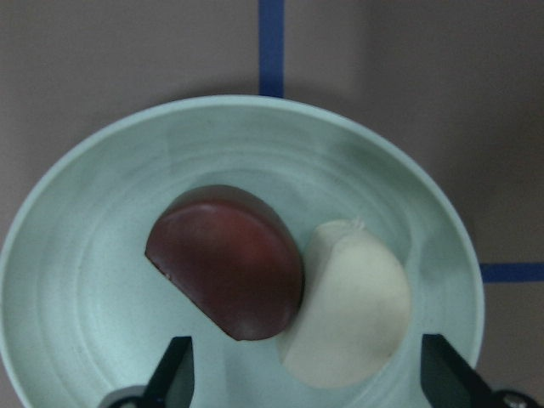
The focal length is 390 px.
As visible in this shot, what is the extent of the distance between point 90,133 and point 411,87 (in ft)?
0.437

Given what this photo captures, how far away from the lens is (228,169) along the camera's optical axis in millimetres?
164

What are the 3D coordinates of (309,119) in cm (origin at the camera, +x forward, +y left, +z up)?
(13.8, -1.2, 3.0)

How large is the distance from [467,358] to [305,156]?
4.35 inches

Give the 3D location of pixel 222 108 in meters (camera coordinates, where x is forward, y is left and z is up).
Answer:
(0.136, 0.019, 0.033)

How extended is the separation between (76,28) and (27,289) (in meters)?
0.106

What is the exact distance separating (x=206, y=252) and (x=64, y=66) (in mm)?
94

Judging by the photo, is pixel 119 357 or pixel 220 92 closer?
pixel 220 92

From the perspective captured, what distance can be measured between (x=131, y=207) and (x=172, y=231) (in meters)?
0.041

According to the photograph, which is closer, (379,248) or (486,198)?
(379,248)

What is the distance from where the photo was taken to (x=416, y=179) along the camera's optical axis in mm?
146

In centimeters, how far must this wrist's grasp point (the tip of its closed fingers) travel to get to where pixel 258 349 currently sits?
3.9

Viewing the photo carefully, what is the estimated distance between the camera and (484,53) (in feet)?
0.512

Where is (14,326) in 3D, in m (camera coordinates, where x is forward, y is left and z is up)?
(0.162, 0.108, -0.051)

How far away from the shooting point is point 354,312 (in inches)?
5.69

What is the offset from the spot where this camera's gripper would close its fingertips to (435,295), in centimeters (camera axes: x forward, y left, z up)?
(1.1, -5.8, 1.8)

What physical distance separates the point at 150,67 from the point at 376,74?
0.294 feet

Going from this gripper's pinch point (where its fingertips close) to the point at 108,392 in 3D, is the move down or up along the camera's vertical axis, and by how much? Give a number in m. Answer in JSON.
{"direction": "down", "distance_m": 0.033}

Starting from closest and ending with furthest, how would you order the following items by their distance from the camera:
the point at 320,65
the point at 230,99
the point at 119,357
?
the point at 230,99
the point at 320,65
the point at 119,357

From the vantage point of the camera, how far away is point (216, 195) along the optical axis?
5.51 inches

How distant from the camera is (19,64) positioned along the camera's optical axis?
0.154 m

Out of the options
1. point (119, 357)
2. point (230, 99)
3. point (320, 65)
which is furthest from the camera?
point (119, 357)

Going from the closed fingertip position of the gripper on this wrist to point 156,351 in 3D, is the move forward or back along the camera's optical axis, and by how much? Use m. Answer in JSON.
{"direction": "forward", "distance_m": 0.029}

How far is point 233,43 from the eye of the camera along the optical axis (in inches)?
6.04

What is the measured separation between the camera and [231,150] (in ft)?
0.524

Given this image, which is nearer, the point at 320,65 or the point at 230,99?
the point at 230,99

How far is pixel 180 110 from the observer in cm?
13.4
